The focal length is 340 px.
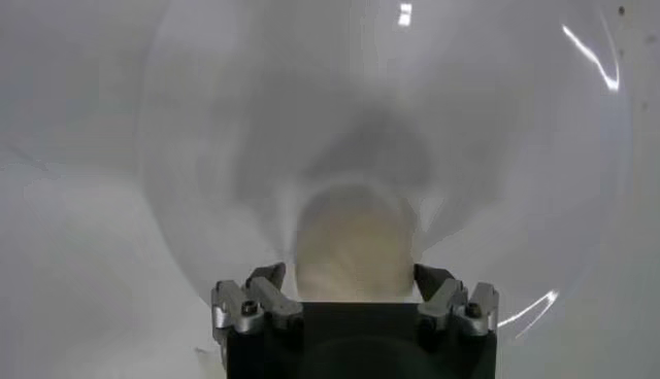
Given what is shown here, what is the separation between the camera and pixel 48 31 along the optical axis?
22.1 cm

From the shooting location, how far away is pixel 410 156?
23.8cm

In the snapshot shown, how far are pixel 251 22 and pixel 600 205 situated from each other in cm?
27.7

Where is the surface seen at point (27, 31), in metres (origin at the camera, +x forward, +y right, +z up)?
(0.220, -0.201, 0.105)

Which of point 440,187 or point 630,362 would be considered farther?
point 630,362

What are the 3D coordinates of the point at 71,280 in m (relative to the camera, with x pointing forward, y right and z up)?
(0.237, -0.186, -0.064)

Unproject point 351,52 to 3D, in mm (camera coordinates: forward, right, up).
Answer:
(227, 12, 94)

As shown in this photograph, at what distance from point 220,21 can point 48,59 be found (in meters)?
0.12

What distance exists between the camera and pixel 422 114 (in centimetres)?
23.5

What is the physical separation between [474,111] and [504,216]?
0.08m

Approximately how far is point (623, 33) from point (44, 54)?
399mm

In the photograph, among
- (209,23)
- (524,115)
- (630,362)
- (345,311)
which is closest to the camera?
(345,311)

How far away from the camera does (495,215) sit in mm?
244

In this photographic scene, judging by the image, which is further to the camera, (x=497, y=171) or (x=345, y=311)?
(x=497, y=171)

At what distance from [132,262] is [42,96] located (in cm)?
12.6

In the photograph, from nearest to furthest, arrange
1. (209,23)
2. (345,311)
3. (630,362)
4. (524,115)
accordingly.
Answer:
(345,311) → (209,23) → (524,115) → (630,362)

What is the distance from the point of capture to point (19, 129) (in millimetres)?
226

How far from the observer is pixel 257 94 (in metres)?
0.23

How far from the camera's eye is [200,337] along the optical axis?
9.71 inches

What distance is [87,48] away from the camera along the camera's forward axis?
0.22m

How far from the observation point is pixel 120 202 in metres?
0.23

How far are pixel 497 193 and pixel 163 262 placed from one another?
0.803 ft

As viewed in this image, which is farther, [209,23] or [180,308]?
[180,308]
